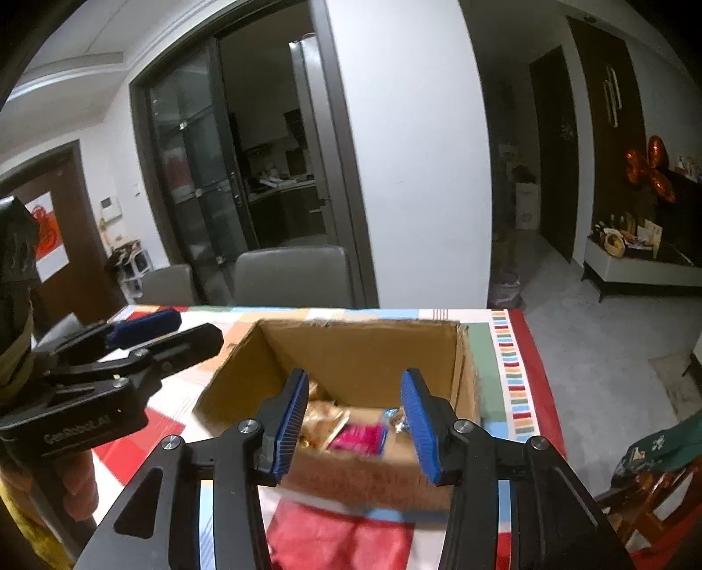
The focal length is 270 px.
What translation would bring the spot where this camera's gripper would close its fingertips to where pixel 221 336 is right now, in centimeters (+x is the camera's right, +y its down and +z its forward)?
(-7.3, -1.8, 0.3)

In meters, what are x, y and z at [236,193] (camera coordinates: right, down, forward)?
(-0.711, -0.651, 1.414)

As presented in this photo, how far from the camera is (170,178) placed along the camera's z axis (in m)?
1.466

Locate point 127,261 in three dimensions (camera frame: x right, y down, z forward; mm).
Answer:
(-1812, -318, 1562)

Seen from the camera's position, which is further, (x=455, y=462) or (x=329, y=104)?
(x=329, y=104)

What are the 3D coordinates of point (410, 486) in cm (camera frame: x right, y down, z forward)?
(4.1, 13.6, 16.3)

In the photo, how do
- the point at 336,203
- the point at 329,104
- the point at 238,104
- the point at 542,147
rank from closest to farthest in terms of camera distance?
the point at 329,104, the point at 336,203, the point at 542,147, the point at 238,104

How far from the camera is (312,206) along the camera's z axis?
3306 millimetres

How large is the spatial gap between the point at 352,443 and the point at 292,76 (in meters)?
3.834

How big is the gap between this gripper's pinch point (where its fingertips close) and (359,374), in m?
0.194

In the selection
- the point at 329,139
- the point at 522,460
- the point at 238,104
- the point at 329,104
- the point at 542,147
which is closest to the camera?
the point at 522,460

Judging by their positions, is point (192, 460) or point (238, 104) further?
point (238, 104)

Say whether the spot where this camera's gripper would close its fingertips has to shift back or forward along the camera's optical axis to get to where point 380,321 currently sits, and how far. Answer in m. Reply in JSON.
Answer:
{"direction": "forward", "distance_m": 0.146}

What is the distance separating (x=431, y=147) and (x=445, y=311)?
33.48 inches

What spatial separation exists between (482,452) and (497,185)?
3.467 metres

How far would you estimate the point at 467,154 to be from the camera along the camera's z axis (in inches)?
38.21

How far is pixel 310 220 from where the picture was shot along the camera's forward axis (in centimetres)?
340.4

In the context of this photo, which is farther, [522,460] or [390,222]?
[390,222]

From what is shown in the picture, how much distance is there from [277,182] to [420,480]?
374.4 centimetres

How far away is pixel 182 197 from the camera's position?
1539 millimetres

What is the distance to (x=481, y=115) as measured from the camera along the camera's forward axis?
33.56 inches

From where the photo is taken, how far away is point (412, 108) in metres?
0.917

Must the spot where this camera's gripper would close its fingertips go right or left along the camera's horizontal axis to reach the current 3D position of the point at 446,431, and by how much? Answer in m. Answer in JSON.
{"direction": "right", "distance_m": 0.028}

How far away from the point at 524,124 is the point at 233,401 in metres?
3.692

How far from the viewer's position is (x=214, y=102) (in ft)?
3.619

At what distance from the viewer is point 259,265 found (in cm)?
71.3
